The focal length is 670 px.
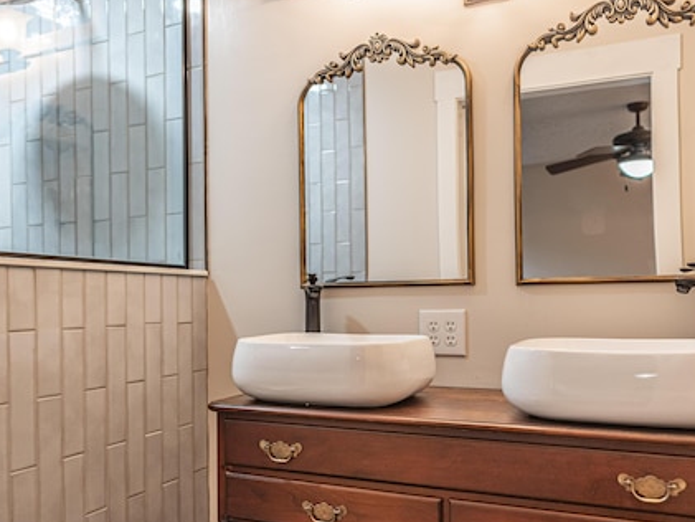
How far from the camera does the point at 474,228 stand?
1796 millimetres

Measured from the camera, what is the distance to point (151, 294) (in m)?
1.81

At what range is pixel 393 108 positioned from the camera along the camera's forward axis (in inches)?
74.3

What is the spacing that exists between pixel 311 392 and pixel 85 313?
0.58 metres

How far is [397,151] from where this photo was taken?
1876 mm

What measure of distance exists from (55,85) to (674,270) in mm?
1588

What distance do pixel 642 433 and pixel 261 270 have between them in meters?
1.16

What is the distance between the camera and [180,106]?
212cm

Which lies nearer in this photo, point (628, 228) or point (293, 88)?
point (628, 228)

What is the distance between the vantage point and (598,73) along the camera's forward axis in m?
1.70

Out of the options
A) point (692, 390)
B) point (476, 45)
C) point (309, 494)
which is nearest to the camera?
point (692, 390)

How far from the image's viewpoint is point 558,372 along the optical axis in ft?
4.26

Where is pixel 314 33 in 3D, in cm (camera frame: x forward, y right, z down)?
(200, -10, -67)

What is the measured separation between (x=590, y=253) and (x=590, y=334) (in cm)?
20

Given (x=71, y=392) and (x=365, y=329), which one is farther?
(x=365, y=329)

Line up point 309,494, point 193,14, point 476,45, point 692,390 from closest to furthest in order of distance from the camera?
1. point 692,390
2. point 309,494
3. point 476,45
4. point 193,14

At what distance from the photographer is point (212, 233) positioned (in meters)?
2.10

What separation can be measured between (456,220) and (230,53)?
3.00 feet

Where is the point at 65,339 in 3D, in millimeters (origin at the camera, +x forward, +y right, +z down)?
(1501, -661, 183)

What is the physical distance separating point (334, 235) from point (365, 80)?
1.47 ft

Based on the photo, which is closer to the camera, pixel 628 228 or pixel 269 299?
pixel 628 228

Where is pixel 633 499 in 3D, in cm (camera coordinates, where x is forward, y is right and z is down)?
(124, 52, 44)

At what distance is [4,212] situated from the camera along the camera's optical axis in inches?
59.0
